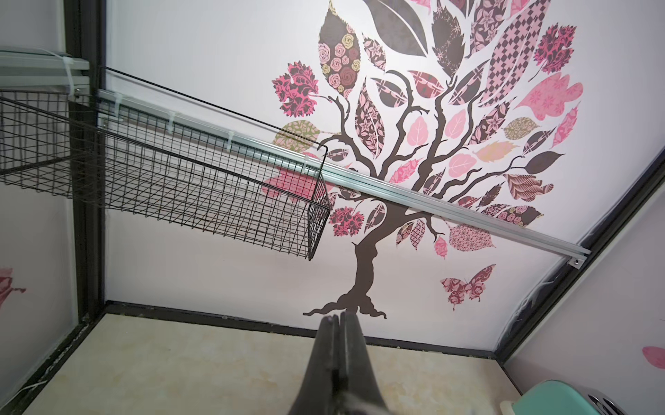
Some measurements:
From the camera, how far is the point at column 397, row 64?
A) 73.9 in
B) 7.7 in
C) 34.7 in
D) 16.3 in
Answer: D
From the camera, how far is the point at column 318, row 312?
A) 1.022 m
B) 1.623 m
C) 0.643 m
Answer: C
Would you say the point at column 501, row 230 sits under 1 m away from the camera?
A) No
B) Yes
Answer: B
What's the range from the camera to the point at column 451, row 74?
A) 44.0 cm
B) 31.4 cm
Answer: A
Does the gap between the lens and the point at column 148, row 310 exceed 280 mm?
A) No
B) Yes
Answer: B
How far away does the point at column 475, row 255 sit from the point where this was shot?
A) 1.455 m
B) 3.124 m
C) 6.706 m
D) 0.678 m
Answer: D
